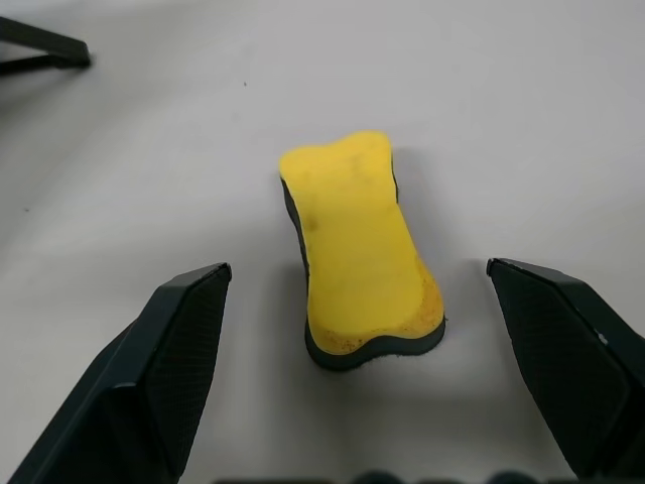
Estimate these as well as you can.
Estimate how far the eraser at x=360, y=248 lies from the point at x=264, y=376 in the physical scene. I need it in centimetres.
4.3

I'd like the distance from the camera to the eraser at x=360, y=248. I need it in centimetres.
10.6

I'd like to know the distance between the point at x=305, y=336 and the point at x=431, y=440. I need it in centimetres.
4.0

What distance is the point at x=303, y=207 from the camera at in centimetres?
11.7

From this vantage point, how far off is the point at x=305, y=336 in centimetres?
11.0

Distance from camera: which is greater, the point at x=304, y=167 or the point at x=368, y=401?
point at x=304, y=167

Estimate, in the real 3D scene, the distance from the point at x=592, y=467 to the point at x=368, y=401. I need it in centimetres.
4.8

